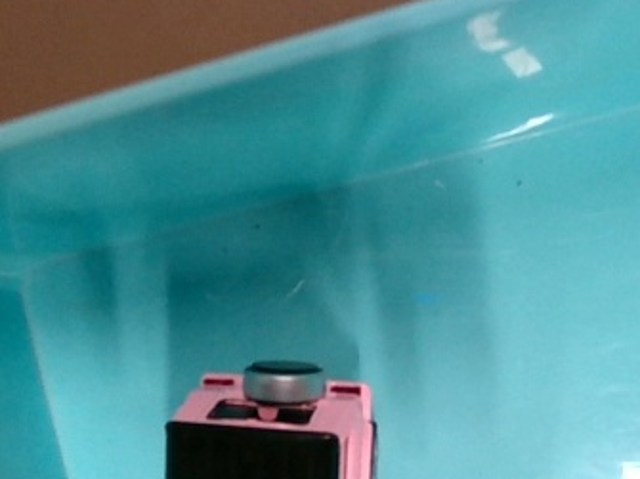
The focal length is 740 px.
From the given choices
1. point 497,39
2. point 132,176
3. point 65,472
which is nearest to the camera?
point 497,39

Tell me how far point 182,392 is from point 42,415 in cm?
4.4

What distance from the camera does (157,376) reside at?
0.228m

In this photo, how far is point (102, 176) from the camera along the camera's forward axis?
17.8 centimetres

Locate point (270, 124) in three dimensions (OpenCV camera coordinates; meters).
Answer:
(-0.011, -0.026, 0.171)

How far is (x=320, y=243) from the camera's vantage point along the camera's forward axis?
0.729 feet

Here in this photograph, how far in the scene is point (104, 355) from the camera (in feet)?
0.758

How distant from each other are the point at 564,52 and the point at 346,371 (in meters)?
0.107

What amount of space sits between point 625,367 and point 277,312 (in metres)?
0.103

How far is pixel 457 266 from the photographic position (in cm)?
21.6

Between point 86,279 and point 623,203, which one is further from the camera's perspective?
point 86,279

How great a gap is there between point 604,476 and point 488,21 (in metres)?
0.136

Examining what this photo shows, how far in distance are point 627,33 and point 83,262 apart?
0.544ft

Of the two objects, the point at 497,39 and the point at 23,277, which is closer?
the point at 497,39

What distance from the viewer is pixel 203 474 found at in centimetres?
16.8

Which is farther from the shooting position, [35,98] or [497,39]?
[35,98]

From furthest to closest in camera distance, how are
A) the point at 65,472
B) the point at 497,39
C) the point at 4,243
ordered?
the point at 65,472, the point at 4,243, the point at 497,39

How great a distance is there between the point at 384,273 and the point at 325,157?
4.0 centimetres

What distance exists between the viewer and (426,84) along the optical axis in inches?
6.67

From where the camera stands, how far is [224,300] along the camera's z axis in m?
0.226

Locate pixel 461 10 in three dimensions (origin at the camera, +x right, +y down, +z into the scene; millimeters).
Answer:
(26, -42, 139)

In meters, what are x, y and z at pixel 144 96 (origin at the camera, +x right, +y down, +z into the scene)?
(-0.034, -0.027, 0.147)

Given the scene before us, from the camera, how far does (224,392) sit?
18.7 centimetres
